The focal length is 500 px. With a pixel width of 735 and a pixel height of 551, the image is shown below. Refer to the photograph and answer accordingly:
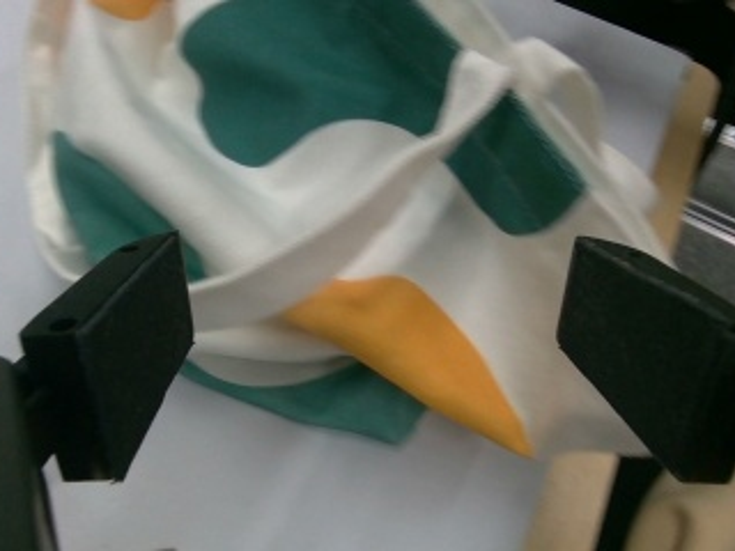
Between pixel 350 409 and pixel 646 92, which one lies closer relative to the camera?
pixel 350 409

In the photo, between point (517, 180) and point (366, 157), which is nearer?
point (517, 180)

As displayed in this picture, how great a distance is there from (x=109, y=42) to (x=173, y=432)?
184 millimetres

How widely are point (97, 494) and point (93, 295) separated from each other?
142 mm

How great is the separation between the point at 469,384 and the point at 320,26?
18.4 cm

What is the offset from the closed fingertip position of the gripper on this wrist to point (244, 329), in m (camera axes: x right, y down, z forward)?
(-0.043, 0.024, 0.069)

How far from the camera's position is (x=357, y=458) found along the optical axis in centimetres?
20.5

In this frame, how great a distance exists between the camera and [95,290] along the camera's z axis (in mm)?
78

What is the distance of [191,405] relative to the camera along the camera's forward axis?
0.672 ft

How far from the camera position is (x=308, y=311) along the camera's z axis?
166 mm

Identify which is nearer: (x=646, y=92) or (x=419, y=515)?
(x=419, y=515)

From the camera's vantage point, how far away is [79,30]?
222 millimetres

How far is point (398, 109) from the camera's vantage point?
8.94 inches

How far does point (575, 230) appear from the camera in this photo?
170 mm

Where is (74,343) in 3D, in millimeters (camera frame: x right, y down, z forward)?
(-41, 9, 67)

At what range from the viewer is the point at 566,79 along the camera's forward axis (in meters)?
0.18

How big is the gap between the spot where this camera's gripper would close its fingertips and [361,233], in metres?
0.05

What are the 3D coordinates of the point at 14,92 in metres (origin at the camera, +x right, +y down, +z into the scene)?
(-0.211, -0.109, 0.285)

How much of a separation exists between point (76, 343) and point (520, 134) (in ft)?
0.50

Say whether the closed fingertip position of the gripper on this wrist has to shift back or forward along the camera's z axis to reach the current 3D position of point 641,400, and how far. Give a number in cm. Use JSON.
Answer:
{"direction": "back", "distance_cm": 2.2}

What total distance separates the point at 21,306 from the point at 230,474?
4.81 inches

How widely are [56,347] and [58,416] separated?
11mm

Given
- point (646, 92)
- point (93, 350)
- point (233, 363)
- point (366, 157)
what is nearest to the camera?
point (93, 350)

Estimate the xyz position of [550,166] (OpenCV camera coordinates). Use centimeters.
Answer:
(6.0, -3.6, 16.8)

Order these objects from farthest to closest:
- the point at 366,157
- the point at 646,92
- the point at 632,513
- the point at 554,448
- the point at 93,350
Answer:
the point at 646,92
the point at 632,513
the point at 366,157
the point at 554,448
the point at 93,350

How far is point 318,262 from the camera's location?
156 mm

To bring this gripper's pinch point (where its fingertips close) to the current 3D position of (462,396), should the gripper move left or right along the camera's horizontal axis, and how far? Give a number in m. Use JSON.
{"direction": "right", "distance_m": 0.035}
